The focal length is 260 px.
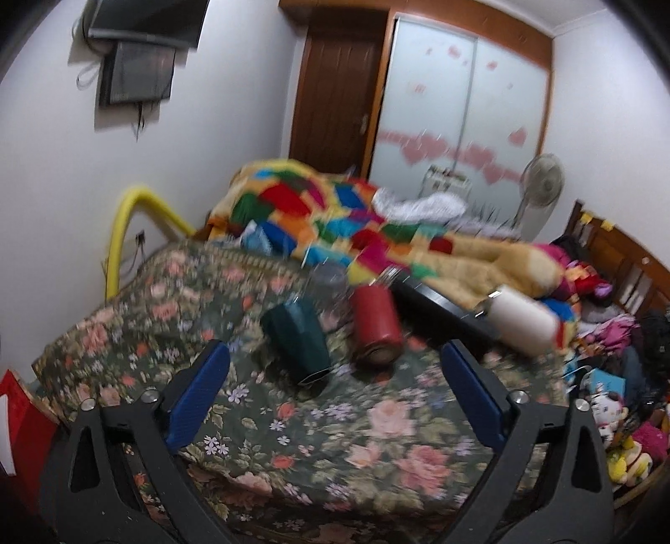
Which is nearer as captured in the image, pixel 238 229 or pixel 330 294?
pixel 330 294

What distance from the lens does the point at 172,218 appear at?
1.204 metres

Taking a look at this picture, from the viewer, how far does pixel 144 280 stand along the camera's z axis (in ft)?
1.458

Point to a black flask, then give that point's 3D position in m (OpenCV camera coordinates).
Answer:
(439, 311), at (0.147, 0.059, 0.342)

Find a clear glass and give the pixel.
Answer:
(331, 275)

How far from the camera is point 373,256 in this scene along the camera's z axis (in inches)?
26.59

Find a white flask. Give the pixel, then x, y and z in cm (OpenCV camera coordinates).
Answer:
(523, 324), at (29.3, 8.5, 31.6)

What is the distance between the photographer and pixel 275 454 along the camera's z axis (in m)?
0.205

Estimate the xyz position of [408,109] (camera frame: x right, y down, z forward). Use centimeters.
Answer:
(59.7, -132.0, 175.7)

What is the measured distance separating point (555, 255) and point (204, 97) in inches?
89.74

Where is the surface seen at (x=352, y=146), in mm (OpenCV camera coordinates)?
(183, -1324, 2535)

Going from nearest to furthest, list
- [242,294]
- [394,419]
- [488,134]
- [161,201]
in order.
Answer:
[394,419] < [242,294] < [161,201] < [488,134]

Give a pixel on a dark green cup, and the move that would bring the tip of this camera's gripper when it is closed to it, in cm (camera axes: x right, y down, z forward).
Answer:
[299, 342], offset (-3.9, 4.3, 13.8)

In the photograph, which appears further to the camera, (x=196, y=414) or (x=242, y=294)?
(x=242, y=294)

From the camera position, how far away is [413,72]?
1.577m

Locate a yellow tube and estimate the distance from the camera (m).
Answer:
(119,232), 0.840 m

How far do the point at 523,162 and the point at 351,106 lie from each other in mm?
1795

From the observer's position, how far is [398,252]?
0.775 m

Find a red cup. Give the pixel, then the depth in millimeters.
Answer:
(376, 327), 301 millimeters

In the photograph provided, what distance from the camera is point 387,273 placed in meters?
0.399

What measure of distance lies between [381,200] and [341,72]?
2074mm

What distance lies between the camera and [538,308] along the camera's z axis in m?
0.321

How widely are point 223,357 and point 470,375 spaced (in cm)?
10.4
